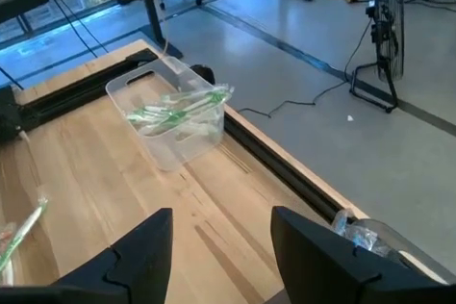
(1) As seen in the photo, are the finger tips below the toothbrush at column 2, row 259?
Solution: No.
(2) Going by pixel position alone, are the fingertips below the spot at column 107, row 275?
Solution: No.
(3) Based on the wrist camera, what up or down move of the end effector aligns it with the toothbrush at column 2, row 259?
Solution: 0.209 m down.
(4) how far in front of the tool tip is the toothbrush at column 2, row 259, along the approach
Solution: 0.247 m.
